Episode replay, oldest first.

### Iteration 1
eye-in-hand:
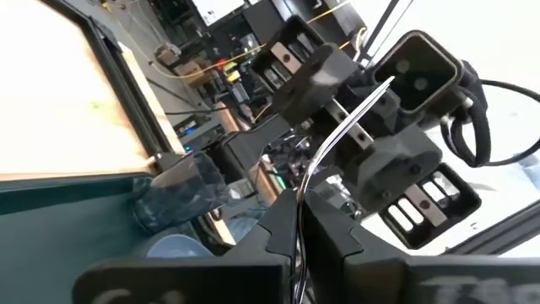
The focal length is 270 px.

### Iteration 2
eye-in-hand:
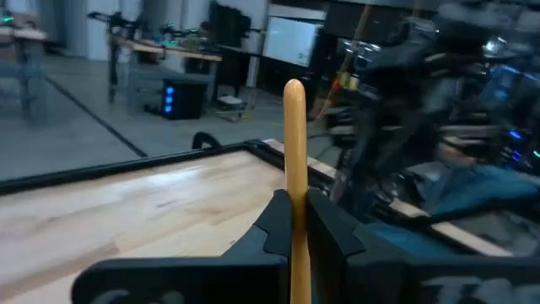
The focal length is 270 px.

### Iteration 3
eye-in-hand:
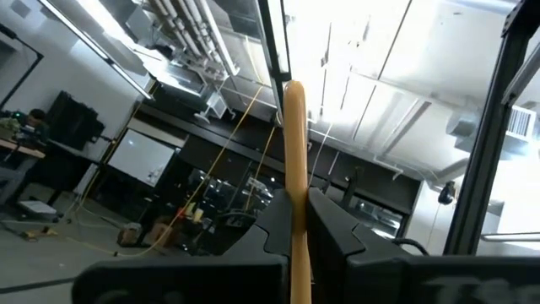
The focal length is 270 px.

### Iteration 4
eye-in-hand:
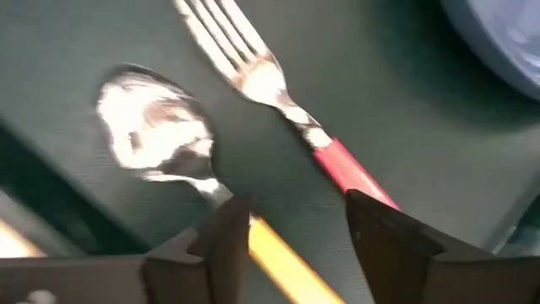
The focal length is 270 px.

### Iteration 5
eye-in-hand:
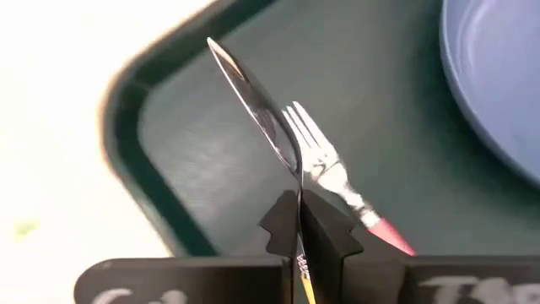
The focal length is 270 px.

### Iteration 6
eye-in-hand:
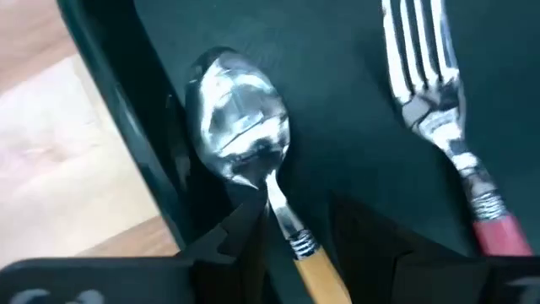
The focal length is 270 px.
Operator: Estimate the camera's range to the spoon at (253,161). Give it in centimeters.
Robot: About 11 centimetres.
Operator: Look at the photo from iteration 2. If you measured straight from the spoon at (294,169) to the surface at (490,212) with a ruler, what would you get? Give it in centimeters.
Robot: Around 60 centimetres.
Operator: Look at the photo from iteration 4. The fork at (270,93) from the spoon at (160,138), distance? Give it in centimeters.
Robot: 6 centimetres
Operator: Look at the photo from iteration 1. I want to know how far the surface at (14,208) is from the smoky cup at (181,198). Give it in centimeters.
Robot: About 17 centimetres, straight-line.
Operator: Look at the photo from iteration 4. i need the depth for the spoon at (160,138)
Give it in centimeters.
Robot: It's about 13 centimetres away.
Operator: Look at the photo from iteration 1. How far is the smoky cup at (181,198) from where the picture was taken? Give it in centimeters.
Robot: Somewhere near 36 centimetres.
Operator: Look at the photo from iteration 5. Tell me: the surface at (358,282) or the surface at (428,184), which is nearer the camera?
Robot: The surface at (358,282) is nearer the lens.
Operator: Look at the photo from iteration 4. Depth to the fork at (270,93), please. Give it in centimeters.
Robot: Close to 14 centimetres.
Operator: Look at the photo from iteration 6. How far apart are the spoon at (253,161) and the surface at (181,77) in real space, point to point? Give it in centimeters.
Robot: Estimated: 5 centimetres.
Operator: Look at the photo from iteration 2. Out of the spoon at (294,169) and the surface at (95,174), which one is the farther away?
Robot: The farther one is the surface at (95,174).
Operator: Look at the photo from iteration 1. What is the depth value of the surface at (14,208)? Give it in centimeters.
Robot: 23 centimetres.
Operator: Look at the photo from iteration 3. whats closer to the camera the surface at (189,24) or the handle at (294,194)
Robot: That would be the handle at (294,194).
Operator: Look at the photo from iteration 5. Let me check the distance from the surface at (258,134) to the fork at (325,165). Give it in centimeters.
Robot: Approximately 5 centimetres.
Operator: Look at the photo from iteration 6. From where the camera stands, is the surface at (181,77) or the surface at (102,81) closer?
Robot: I'd say the surface at (102,81).
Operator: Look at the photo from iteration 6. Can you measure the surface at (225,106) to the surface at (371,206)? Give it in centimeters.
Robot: About 8 centimetres apart.
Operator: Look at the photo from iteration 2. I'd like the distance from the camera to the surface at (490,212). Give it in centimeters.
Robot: 52 centimetres from the camera.
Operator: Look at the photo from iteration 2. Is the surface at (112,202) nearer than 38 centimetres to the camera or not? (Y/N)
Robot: N
